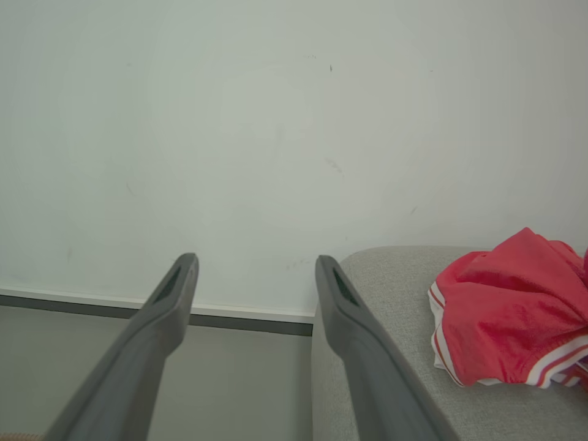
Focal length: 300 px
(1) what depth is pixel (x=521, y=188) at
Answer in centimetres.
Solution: 57.5
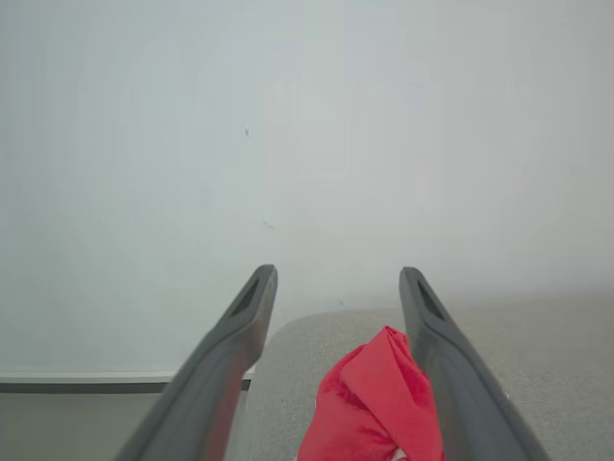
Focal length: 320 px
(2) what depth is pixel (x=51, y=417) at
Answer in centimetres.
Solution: 74.5
